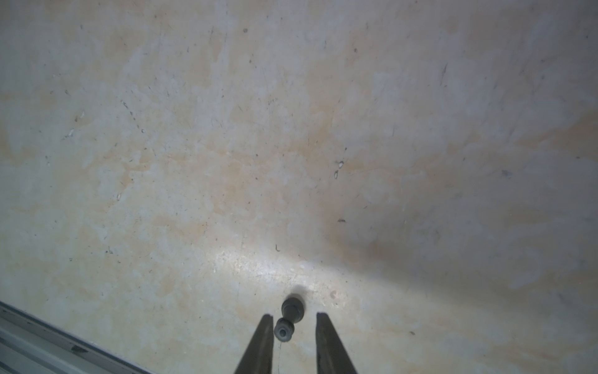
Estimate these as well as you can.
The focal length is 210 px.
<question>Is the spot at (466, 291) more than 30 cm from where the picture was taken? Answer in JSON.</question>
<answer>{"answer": false}</answer>
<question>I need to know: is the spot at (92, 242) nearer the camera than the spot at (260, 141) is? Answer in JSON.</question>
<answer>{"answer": false}</answer>
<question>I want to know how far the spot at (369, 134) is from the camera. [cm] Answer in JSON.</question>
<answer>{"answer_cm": 13.7}</answer>
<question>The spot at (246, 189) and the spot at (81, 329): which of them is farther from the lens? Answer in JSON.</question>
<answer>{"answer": "spot at (81, 329)"}</answer>
